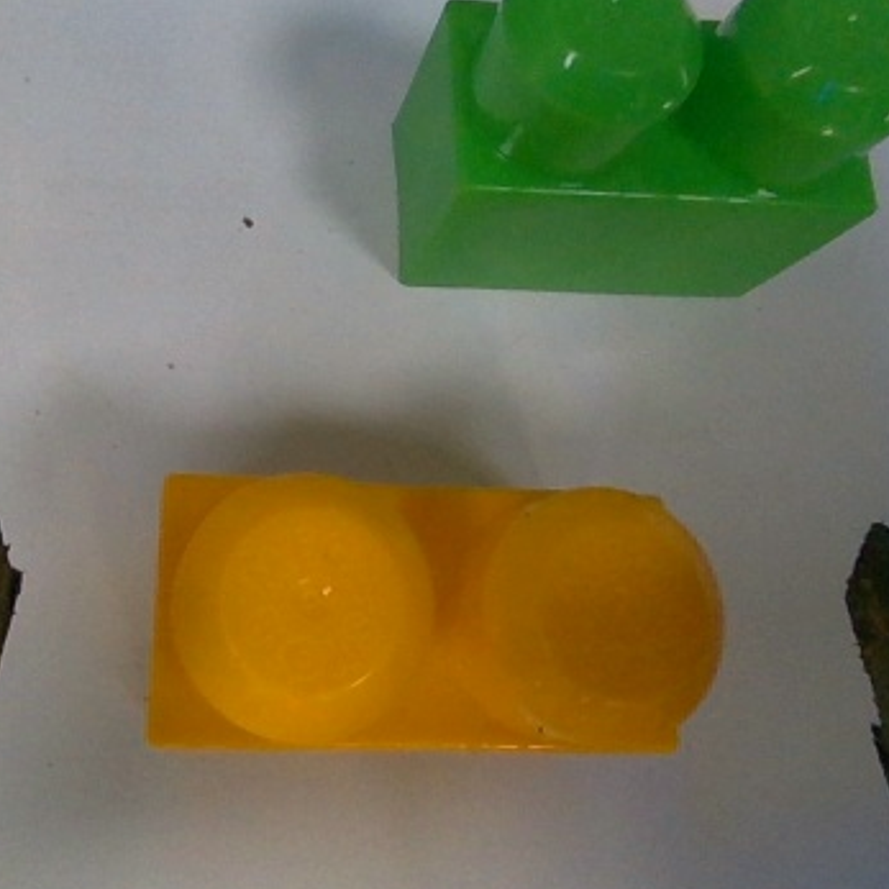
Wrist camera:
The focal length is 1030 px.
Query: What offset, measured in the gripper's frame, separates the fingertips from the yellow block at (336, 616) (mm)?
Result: Left by 9 millimeters, down by 3 millimeters, back by 7 millimeters.
